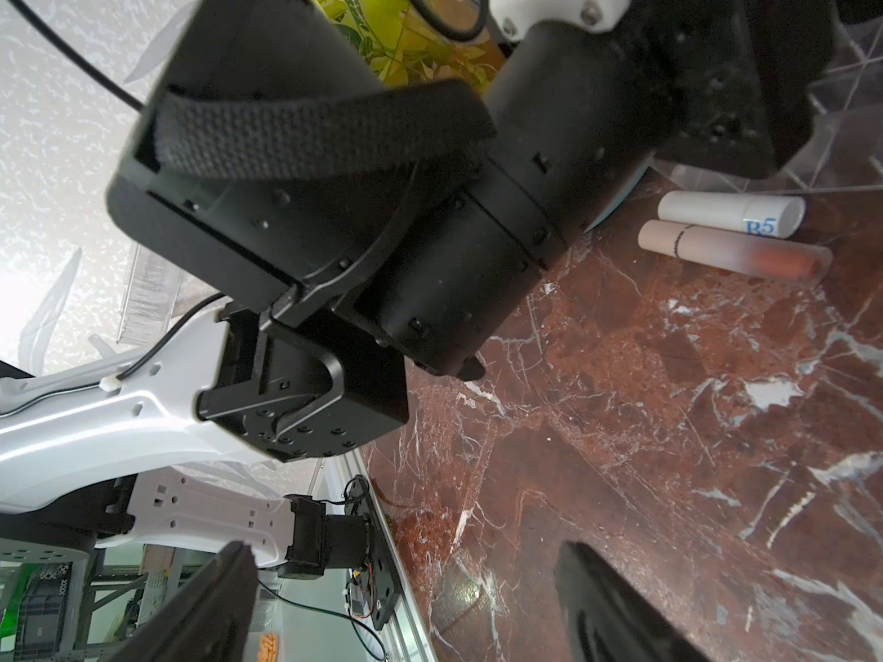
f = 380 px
If I'm the end effector, what's the offset to the white tube @ x=756, y=214 from my fingertips? No need to be exact.
Right 183 mm / up 54 mm / forward 144 mm.

